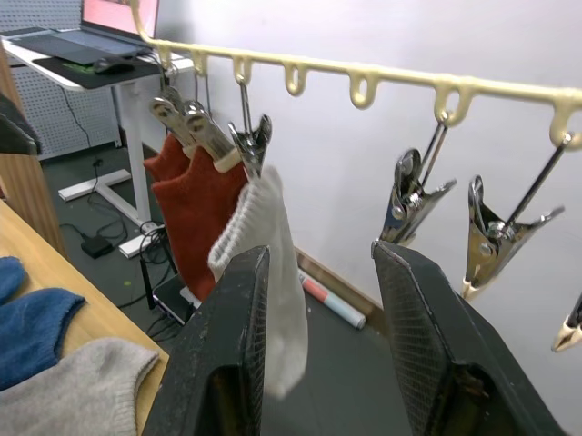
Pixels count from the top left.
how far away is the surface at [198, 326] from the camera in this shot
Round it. about 7 cm
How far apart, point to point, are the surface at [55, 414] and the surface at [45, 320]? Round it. about 9 cm
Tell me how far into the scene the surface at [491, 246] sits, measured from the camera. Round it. about 19 cm
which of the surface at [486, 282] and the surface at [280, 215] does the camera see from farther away the surface at [280, 215]
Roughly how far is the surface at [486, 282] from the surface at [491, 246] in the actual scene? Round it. about 3 cm
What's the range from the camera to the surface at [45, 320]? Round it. about 32 cm
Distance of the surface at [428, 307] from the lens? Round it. about 7 cm
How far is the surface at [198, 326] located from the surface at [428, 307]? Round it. about 4 cm
